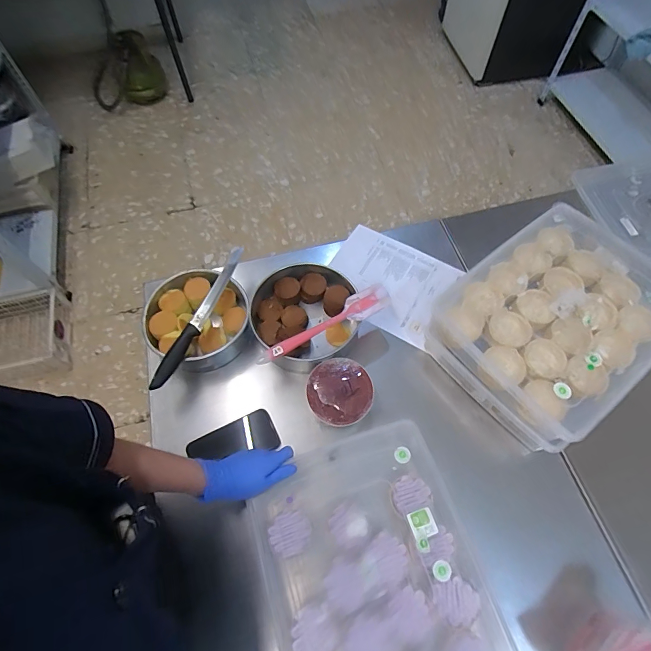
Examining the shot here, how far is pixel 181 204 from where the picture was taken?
1.898 m

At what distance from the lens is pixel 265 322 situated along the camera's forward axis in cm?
75.3

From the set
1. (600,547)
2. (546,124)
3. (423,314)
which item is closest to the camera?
(600,547)

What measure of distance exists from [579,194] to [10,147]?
1.964 metres

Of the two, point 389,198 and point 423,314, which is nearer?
point 423,314

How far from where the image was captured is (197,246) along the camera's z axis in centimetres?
180.0

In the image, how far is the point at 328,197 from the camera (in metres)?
1.934

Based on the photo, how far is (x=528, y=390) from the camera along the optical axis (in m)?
0.595

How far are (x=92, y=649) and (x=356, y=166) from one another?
6.759 feet

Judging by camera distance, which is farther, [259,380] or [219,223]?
[219,223]

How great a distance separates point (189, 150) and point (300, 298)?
167.3 cm

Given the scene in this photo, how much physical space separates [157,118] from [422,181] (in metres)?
1.506

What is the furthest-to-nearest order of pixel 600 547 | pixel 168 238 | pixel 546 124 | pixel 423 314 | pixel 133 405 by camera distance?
pixel 546 124
pixel 168 238
pixel 133 405
pixel 423 314
pixel 600 547

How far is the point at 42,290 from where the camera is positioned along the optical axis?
60.05 inches

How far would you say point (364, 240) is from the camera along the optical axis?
0.844 metres

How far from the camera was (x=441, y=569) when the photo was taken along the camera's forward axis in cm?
52.0

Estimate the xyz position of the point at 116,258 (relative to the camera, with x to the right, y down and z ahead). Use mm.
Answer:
(-935, -299, 1720)

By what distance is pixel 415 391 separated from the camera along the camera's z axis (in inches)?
28.04

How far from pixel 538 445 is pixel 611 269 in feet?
1.136

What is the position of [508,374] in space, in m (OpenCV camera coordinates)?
(0.295, 0.078, 0.620)

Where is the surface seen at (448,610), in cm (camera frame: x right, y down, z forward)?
(16.7, 38.8, 52.3)

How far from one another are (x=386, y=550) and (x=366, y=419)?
208 mm

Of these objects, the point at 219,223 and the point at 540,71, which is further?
the point at 540,71
